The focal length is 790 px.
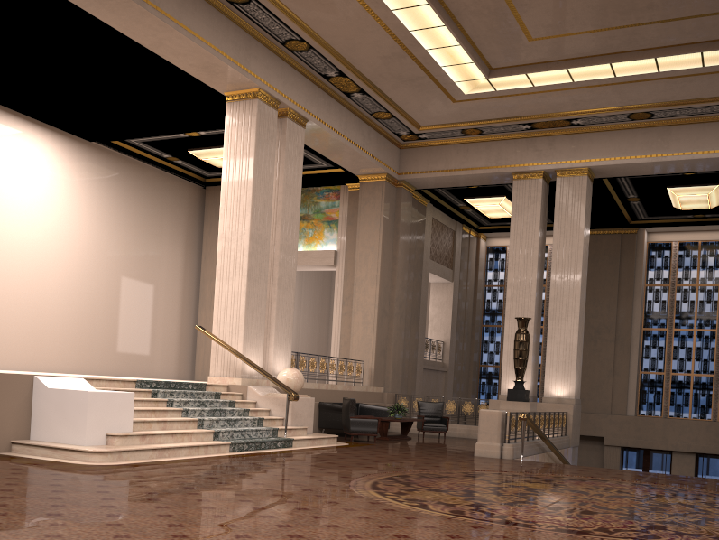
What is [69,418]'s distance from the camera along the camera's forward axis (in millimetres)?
9491

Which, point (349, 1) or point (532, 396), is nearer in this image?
point (349, 1)

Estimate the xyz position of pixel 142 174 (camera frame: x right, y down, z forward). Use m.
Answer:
(-5.46, -2.36, 20.50)

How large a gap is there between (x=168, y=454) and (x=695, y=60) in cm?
1167

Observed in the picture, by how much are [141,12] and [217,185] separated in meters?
10.2

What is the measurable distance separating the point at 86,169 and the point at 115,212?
1286 millimetres

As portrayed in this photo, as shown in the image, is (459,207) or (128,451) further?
(459,207)

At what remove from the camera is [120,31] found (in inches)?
509

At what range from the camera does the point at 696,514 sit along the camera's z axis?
25.3 ft

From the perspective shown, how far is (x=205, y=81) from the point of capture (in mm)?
14811

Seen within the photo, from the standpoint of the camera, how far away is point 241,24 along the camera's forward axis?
14388 mm

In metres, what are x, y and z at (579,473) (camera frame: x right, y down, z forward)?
(3.19, 2.93, 11.25)

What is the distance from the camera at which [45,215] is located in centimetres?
1760

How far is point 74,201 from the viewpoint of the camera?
18.4 m

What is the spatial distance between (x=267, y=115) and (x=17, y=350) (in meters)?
7.30

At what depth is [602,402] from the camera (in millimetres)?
24049

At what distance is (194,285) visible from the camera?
22.2 m

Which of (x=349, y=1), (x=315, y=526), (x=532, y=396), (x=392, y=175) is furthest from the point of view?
(x=392, y=175)

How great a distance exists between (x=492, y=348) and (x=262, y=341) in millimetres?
13216

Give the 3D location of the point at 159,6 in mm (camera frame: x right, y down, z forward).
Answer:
(-2981, -3863, 12444)

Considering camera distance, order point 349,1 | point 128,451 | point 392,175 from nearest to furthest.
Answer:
1. point 128,451
2. point 349,1
3. point 392,175

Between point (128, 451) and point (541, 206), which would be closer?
point (128, 451)

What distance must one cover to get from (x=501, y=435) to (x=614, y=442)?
11566 mm
